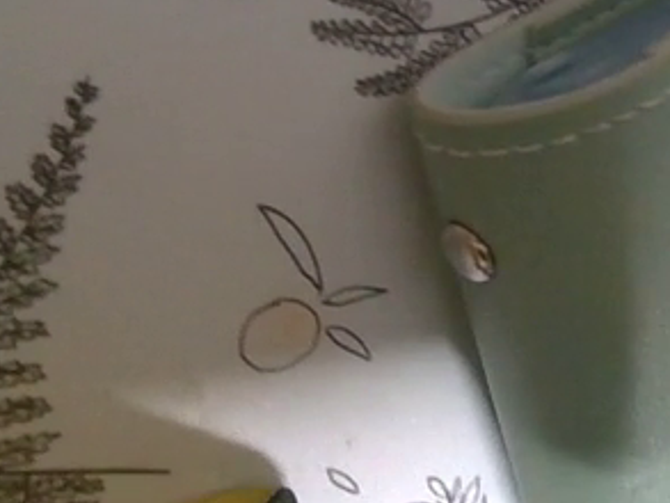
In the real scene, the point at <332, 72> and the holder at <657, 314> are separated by 4.1 cm, point to point.
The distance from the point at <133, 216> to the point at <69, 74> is 1.3 cm.
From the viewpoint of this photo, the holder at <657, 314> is 8.9 cm away.
